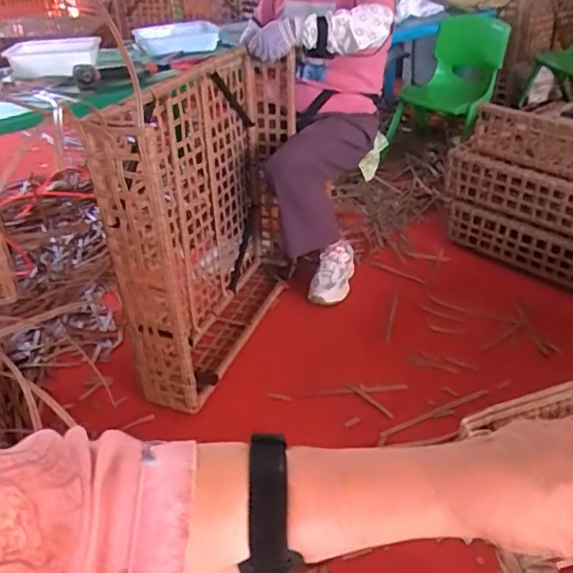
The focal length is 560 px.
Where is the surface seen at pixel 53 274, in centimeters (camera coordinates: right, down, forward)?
(-66.6, -3.4, 159.2)

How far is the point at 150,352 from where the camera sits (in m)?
1.195

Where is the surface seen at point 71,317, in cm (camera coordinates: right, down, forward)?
(-55.9, 8.1, 145.2)

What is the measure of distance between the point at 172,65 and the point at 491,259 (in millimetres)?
1205

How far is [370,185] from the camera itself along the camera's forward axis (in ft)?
7.019

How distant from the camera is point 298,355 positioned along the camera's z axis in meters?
1.455

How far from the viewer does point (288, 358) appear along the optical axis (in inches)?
56.83

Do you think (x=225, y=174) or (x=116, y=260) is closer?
(x=116, y=260)

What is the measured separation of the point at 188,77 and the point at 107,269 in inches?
25.87

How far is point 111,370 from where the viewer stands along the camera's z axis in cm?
138.9

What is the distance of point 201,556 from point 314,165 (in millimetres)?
1334

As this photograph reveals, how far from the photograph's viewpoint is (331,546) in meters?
0.303

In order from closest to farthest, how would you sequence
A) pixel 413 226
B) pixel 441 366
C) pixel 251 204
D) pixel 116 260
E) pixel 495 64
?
1. pixel 116 260
2. pixel 441 366
3. pixel 251 204
4. pixel 413 226
5. pixel 495 64

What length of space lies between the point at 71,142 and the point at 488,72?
1.752 m

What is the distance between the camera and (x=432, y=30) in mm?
2512

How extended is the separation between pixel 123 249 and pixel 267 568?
815 mm

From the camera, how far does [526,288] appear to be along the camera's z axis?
167.3cm

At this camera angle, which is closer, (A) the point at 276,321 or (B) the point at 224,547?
(B) the point at 224,547

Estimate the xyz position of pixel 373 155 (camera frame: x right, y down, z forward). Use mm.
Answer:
(267, -404, 1716)

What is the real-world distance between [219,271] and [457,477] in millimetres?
1292

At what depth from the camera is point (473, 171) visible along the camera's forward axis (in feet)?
5.435

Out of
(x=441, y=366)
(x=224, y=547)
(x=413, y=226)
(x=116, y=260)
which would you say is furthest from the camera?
(x=413, y=226)

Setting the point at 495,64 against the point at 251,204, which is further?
the point at 495,64
